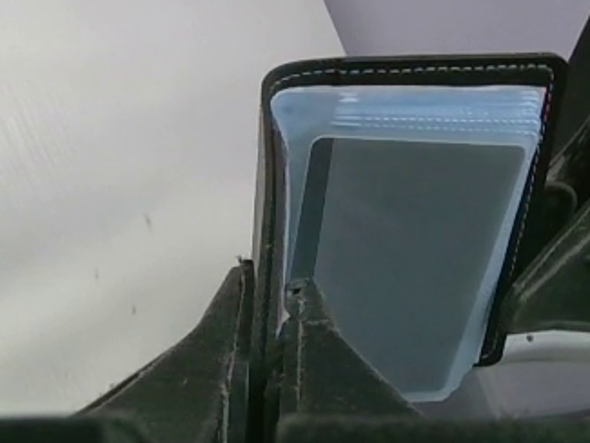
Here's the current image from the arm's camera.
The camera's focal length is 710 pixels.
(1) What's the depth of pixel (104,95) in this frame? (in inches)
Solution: 20.1 in
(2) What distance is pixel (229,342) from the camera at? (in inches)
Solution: 4.1 in
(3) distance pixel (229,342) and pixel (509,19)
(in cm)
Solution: 71.7 cm
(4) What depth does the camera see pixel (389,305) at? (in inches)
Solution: 7.6 in
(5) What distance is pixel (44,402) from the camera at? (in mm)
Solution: 413 mm
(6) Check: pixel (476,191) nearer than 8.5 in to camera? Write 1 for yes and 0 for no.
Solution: 1
